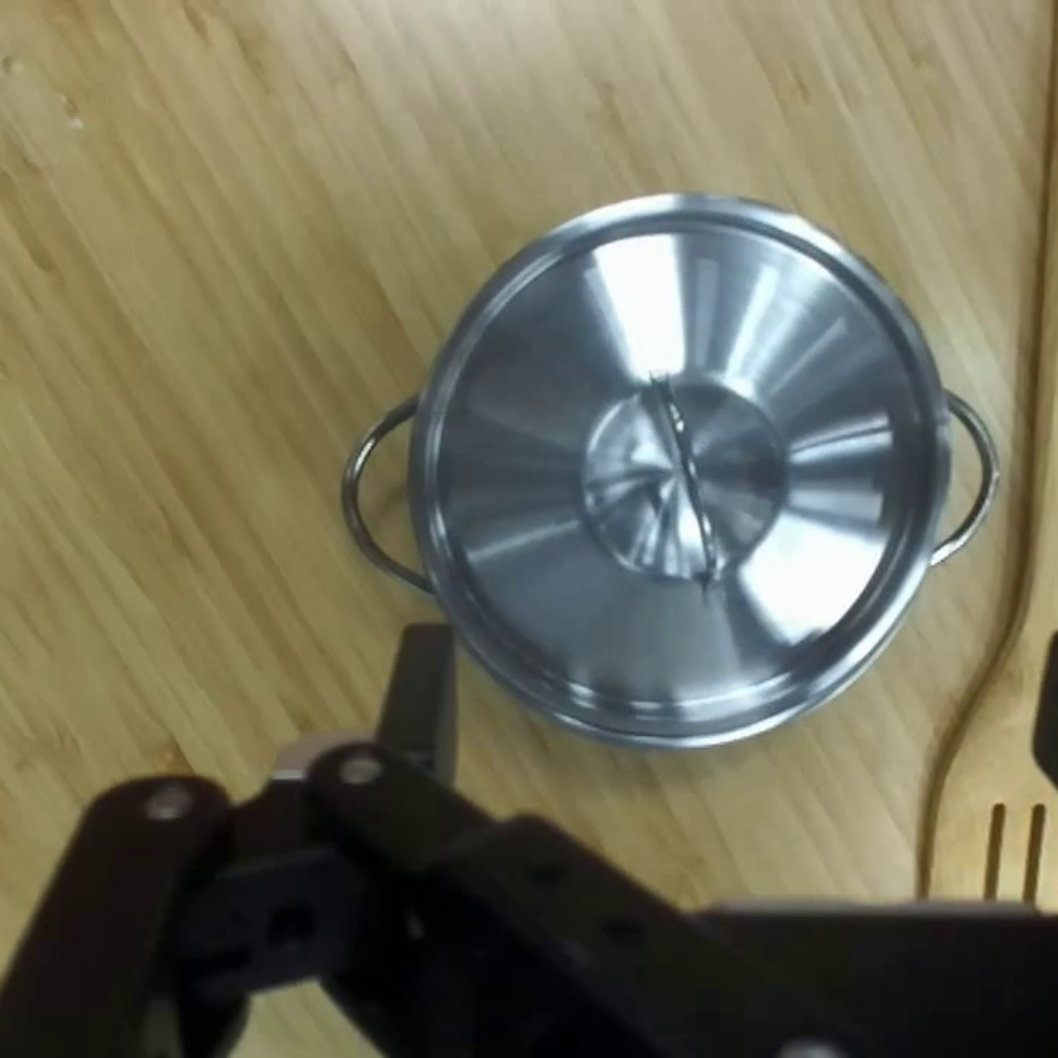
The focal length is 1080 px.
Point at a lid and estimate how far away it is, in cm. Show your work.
Position in the image: (682, 423)
Endpoints: (555, 717), (804, 220)
Apparent span = sqrt((804 - 555)**2 + (717 - 220)**2) = 556 px
Actual span ~ 12.4 cm
Depth = focal length * actual span / apparent span = 1080 * 12.4 / 556 = 24.1 cm
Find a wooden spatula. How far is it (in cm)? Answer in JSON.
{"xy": [1008, 850], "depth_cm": 31.4}
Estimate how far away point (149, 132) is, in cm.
27.9
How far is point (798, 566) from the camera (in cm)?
24.1
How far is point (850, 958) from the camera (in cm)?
9.0
